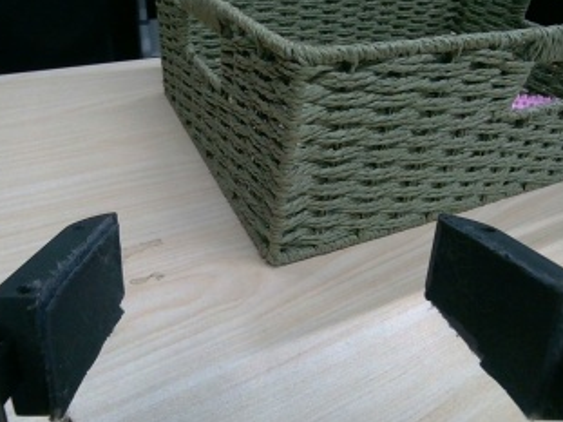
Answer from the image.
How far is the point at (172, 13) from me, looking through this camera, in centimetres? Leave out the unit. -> 30.6
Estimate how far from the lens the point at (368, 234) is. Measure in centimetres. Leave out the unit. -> 25.5
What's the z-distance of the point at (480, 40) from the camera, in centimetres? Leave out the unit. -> 20.3
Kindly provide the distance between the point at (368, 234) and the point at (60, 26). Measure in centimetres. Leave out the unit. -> 119.3
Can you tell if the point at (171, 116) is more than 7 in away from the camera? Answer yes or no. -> yes
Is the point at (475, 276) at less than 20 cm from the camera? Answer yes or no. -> yes
